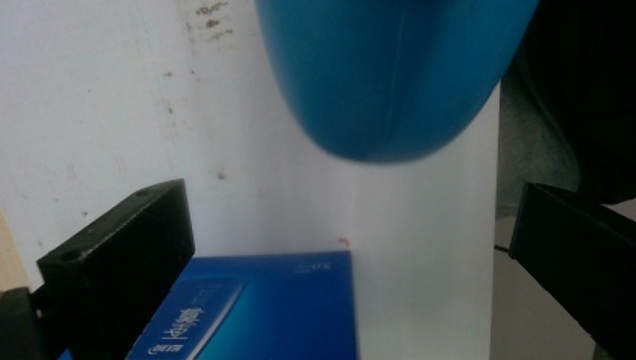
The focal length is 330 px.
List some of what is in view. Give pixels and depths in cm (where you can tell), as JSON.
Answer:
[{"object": "bottle", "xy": [398, 74]}, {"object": "box", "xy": [261, 315], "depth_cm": 24.1}]

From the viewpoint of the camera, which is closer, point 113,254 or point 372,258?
point 113,254

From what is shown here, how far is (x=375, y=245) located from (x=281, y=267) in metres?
0.10

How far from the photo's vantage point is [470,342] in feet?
1.15

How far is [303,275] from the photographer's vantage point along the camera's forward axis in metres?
0.29

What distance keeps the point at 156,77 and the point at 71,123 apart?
10.0 cm

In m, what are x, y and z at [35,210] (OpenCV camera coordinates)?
(-0.296, 0.032, 0.338)

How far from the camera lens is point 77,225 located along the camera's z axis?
340 millimetres

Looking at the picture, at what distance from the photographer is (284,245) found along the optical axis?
1.084 feet

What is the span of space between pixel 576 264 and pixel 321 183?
0.800 feet

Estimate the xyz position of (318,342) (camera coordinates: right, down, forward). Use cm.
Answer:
(0.0, 10.6, 21.2)

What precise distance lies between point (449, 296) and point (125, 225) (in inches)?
13.31

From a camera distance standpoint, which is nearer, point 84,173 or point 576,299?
point 576,299

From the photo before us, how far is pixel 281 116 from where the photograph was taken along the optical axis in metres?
0.29

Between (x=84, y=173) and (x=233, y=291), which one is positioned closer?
(x=233, y=291)

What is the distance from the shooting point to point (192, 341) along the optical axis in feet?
0.73

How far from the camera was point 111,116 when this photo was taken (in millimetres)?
305

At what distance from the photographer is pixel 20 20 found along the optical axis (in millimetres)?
286
